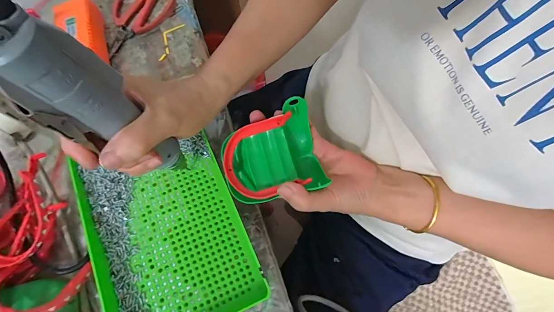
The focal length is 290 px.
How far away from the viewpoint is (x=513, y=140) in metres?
0.18

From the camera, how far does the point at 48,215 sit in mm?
283

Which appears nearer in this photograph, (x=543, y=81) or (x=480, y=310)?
(x=543, y=81)

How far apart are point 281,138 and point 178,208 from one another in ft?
0.46

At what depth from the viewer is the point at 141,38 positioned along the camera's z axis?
419 millimetres

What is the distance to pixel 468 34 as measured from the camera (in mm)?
191

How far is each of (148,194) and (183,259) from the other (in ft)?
0.28

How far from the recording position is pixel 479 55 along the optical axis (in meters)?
0.19

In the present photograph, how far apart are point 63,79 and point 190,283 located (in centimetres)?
22.9

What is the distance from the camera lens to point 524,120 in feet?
0.57

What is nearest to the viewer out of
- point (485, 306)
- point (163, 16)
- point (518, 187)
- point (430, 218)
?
point (518, 187)

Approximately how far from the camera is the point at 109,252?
302mm

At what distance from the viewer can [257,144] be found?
0.31m

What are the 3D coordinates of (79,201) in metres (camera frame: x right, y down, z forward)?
(-0.211, 0.048, 0.307)

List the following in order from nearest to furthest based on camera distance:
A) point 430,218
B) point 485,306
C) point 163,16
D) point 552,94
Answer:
point 552,94 < point 430,218 < point 163,16 < point 485,306

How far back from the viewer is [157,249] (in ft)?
1.02

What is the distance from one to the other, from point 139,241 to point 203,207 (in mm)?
75

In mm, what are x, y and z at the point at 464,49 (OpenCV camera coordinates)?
(127, -72, 194)

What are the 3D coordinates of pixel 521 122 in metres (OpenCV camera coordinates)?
(0.150, -0.021, 0.176)

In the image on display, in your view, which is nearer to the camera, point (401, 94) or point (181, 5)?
point (401, 94)

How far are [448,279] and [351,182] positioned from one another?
0.35 m

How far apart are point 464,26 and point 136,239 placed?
351mm

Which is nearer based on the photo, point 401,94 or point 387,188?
point 401,94
